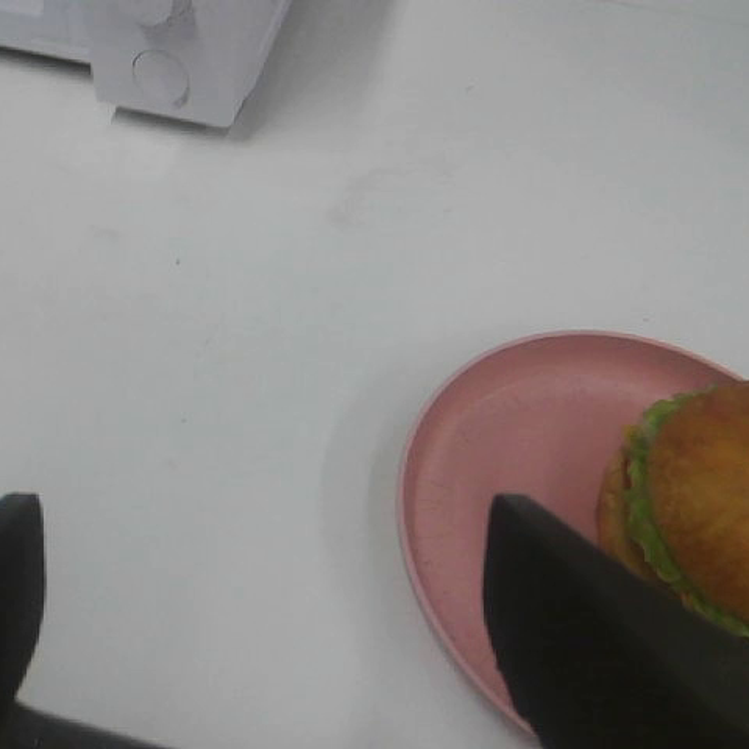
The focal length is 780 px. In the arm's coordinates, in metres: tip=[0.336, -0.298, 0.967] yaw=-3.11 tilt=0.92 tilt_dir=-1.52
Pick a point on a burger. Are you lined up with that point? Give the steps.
Burger: at (698, 500)
Where the gripper would land if lowered straight down: (270, 719)
Offset right in the picture ≈ 0.144 m
Offset up in the picture ≈ 0.056 m
Picture right, in the arm's axes = (cos(yaw), sin(yaw)) = (cos(-3.11), sin(-3.11)) = (-1.000, -0.032)
Picture up, in the arm's axes = (-sin(yaw), cos(yaw)) = (0.032, -1.000)
Move = offset right · picture right + offset up · picture up = 0.144 · (-1.000, -0.032) + 0.056 · (0.032, -1.000) = (-0.142, -0.061) m
Target = tip + move = (0.336, -0.298) + (-0.142, -0.061) = (0.194, -0.359) m
Length of the move = √((-0.142)² + (-0.061)²) = 0.155 m
Lined up (within 0.02 m)? 0.155 ≥ 0.02, so no
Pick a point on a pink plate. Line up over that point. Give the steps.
Pink plate: at (503, 470)
Where the gripper would land if lowered straight down: (270, 719)
Offset right in the picture ≈ 0.111 m
Offset up in the picture ≈ 0.106 m
Picture right, in the arm's axes = (cos(yaw), sin(yaw)) = (cos(-3.11), sin(-3.11)) = (-1.000, -0.032)
Picture up, in the arm's axes = (-sin(yaw), cos(yaw)) = (0.032, -1.000)
Move = offset right · picture right + offset up · picture up = 0.111 · (-1.000, -0.032) + 0.106 · (0.032, -1.000) = (-0.108, -0.110) m
Target = tip + move = (0.336, -0.298) + (-0.108, -0.110) = (0.228, -0.408) m
Length of the move = √((-0.108)² + (-0.110)²) = 0.154 m
Already lined up (within 0.02 m)? 0.154 ≥ 0.02, so no
